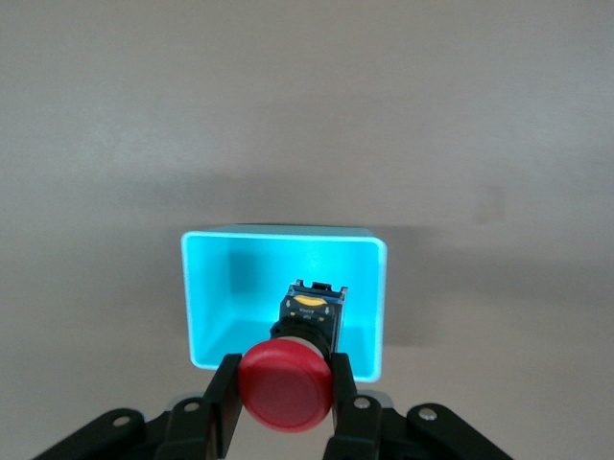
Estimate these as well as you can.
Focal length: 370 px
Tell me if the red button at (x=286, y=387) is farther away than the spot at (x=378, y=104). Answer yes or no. No.
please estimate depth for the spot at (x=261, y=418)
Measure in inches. 6 in.
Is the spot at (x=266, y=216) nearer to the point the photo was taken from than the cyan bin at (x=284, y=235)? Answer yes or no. No.
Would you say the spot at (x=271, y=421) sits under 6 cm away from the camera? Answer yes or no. No.
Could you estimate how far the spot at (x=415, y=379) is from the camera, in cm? 34 cm.
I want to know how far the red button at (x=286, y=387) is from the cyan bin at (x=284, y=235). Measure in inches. 5 in.
